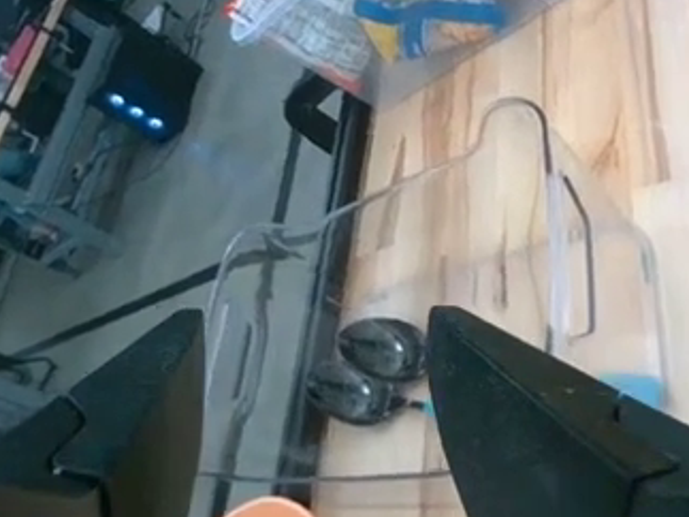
depth from camera for point (5, 114)
Answer:
Point (5, 114) appears at a camera distance of 3.17 meters.
Guess how far point (114, 110) is from the lens.
Answer:
The photo places point (114, 110) at a depth of 3.47 meters.
Let me know the depth of point (425, 122).
Answer:
The depth of point (425, 122) is 0.56 meters.
How much distance separates the camera from point (289, 167)?
Answer:
Judging by eye, point (289, 167) is 2.58 meters from the camera.
Give me the depth of point (180, 45).
Answer:
The distance from the camera to point (180, 45) is 4.13 meters.
Check whether the distance from the camera to point (156, 11) exceeds 8.3 meters. Write 1 for yes and 0 for no.
Answer:
0
